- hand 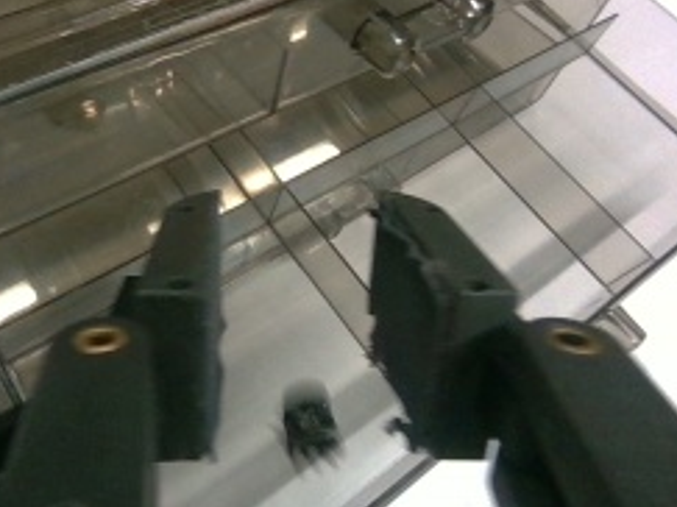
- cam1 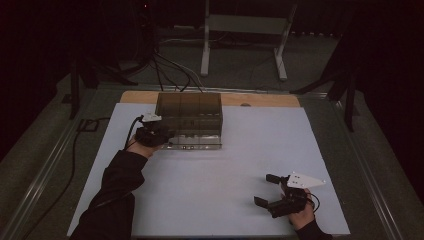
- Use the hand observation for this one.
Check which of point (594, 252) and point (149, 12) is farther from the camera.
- Point (594, 252), it's more distant.
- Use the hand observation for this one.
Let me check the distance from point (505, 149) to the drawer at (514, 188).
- 2 centimeters
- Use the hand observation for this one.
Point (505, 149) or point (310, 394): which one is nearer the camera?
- Looks like point (310, 394).
